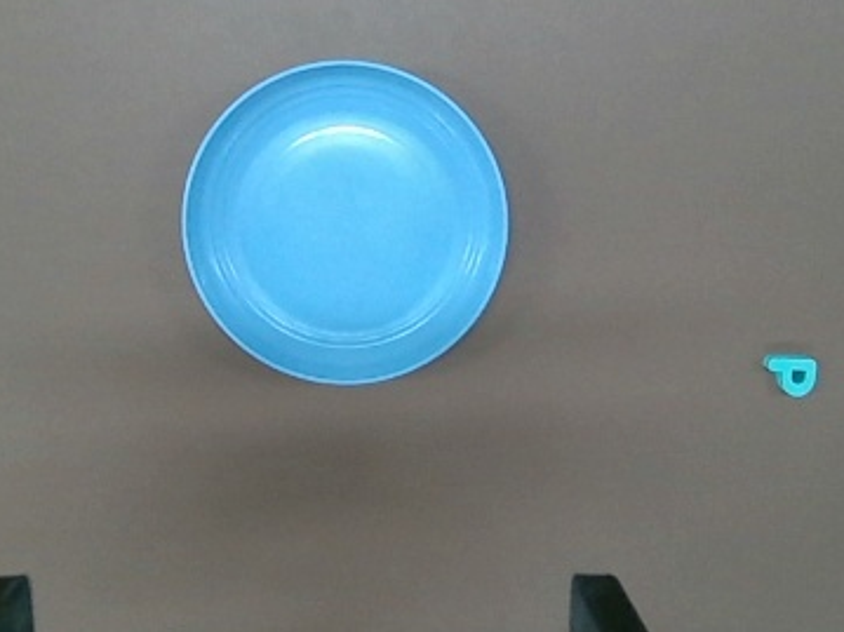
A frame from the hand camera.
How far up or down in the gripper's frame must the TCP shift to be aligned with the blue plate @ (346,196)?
Up 61 mm.

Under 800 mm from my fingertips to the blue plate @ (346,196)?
Yes.

